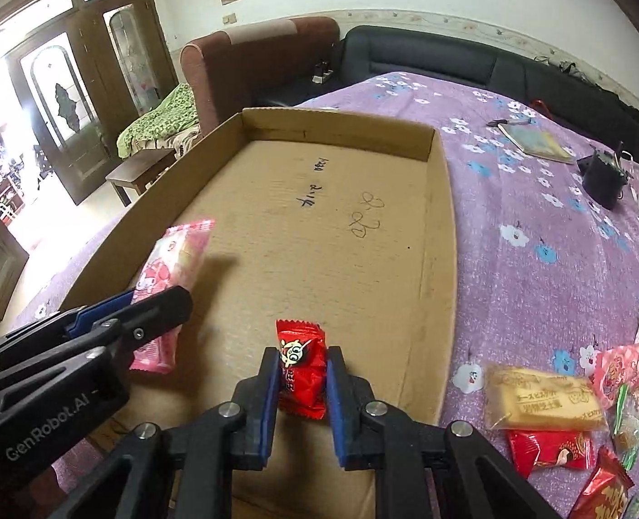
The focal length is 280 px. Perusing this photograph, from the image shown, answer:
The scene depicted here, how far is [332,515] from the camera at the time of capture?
0.081 meters

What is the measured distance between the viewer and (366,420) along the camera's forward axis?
0.227ft

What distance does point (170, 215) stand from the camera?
20.7cm

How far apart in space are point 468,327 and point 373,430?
0.099m

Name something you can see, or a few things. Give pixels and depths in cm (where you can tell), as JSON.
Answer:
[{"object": "booklet", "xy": [535, 142]}, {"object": "purple flowered cloth", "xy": [532, 213], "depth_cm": 19.5}, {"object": "cardboard tray", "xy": [439, 231], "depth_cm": 15.6}, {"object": "small red candy packet", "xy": [303, 372], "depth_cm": 10.6}]

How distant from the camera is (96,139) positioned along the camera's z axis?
6.455ft

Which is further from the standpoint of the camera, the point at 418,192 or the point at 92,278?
the point at 418,192

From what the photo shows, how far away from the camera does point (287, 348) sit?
0.368 feet

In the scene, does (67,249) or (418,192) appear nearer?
(418,192)

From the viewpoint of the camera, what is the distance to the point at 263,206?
20.9cm

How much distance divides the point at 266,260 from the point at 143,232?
10.4 centimetres

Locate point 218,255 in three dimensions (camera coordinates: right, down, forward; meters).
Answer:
(-0.068, -0.003, 0.180)

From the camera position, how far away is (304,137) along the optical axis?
27.3 centimetres

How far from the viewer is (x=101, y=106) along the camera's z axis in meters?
1.831

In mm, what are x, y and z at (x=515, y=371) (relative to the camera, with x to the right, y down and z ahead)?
(102, 54, 109)

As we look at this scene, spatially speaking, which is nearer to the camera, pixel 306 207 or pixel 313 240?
pixel 313 240

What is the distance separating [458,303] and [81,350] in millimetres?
179

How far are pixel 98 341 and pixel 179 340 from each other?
76mm
